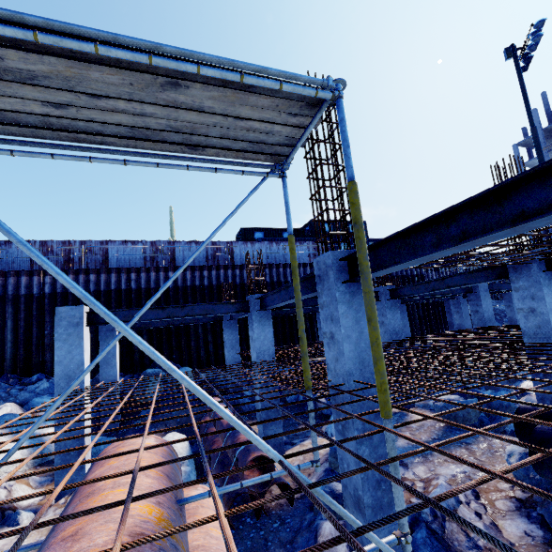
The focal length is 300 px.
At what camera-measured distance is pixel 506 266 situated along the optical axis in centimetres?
713

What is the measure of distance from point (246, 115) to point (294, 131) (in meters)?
0.63

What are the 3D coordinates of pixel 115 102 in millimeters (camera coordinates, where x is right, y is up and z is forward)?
(-1514, 1639, 2926)

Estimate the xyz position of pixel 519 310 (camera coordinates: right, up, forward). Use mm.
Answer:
(5513, -778, 6636)

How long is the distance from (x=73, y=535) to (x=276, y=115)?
408cm

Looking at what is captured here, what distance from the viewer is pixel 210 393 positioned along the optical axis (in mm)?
13962

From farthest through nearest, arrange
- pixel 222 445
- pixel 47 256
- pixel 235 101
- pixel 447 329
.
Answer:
pixel 447 329, pixel 47 256, pixel 222 445, pixel 235 101

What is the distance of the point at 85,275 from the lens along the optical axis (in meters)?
16.7

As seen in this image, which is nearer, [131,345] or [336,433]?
[336,433]

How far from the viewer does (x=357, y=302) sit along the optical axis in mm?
4636

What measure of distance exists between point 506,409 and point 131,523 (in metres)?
10.0

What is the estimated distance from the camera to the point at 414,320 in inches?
919

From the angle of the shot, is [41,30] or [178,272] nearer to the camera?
[41,30]

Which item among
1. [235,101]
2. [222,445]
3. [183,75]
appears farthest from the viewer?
[222,445]

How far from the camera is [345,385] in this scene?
14.4 ft

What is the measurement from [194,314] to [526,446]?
320 inches

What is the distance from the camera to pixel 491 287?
43.5 feet

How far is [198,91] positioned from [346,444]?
191 inches

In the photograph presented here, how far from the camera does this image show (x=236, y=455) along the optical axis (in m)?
6.47

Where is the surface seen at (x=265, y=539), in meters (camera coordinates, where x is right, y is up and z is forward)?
(-0.19, -4.71, 5.27)

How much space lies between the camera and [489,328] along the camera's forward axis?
11394 mm

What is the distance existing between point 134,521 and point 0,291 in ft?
59.1

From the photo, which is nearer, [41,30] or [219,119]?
[41,30]
